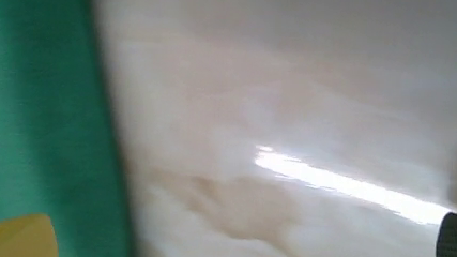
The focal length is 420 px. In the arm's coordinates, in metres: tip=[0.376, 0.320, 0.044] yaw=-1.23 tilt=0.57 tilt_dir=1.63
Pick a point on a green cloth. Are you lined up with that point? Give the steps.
Green cloth: pixel (8, 123)
Going straight down, the gripper lands at: (309, 170)
Offset right in the image ~ -0.097 m
Offset up in the image ~ 0.005 m
Image right, in the arm's axes = (cos(yaw), sin(yaw)) = (cos(-1.23), sin(-1.23)) = (0.334, -0.942)
Image up, in the arm's axes = (-sin(yaw), cos(yaw)) = (0.942, 0.334)
Move = offset right * image right + offset up * image up = -0.097 * (0.334, -0.942) + 0.005 * (0.942, 0.334) = (-0.028, 0.093) m
Goal = tip + move = (0.376, 0.320) + (-0.028, 0.093) = (0.348, 0.413) m
Length of the move = sqrt((-0.028)**2 + 0.093**2) = 0.097 m
Lined up (within 0.02 m)? 0.097 >= 0.02, so no
